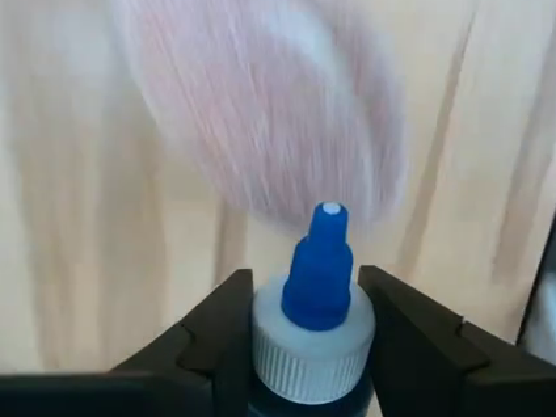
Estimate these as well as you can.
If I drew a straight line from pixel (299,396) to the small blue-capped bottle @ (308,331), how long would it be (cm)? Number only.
1.3
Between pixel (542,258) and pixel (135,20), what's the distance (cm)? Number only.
21.3
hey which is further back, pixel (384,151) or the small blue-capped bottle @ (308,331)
pixel (384,151)
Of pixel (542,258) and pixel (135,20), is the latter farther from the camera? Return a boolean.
false
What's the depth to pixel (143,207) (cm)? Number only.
18.3
